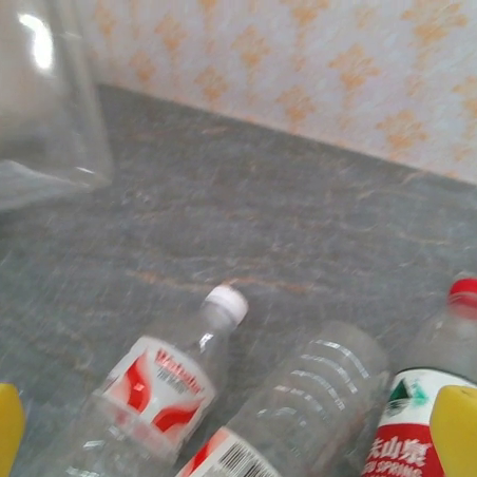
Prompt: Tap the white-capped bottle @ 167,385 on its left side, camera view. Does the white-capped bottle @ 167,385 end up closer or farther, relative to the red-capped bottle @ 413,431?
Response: Closer.

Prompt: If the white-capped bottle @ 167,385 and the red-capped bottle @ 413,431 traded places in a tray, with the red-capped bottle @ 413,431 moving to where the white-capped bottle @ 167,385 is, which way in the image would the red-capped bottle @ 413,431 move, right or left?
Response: Left.

